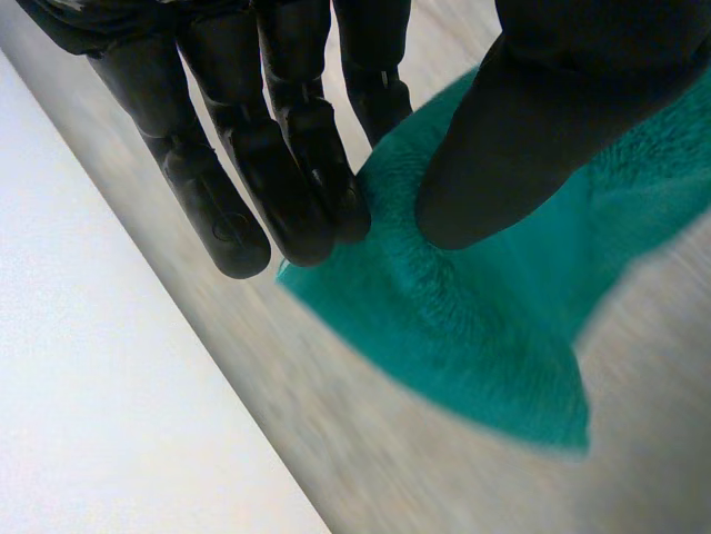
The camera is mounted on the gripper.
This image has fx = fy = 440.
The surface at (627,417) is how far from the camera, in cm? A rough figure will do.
About 51 cm.
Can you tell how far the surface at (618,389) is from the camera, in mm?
Depth: 515 mm.
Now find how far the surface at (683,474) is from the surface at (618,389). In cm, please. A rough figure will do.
It comes to 11 cm.
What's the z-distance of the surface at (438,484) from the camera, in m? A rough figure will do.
Around 0.55 m.
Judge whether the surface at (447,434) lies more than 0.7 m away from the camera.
No
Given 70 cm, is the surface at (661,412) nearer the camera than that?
Yes
